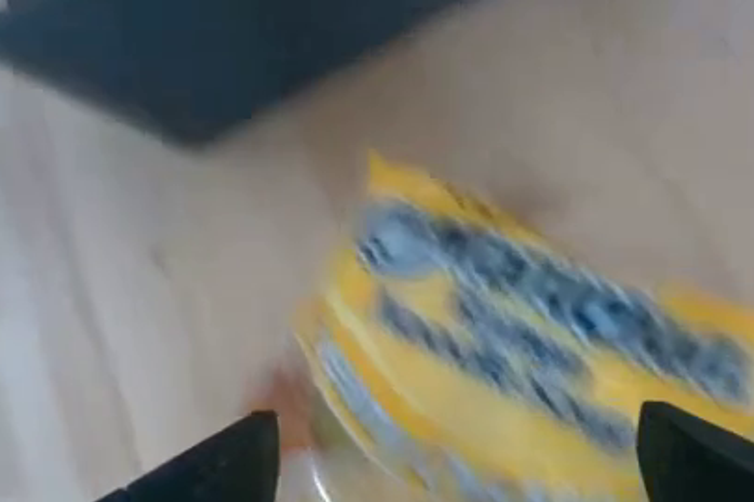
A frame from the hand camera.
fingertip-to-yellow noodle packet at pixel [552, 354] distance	0.04 meters
